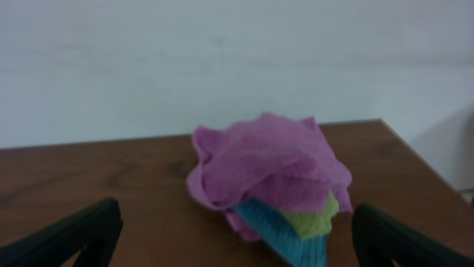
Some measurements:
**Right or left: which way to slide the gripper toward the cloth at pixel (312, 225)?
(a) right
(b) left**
(a) right

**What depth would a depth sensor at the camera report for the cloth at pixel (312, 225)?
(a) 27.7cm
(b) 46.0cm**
(a) 27.7cm

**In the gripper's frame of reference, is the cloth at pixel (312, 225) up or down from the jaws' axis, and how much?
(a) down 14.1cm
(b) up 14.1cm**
(a) down 14.1cm

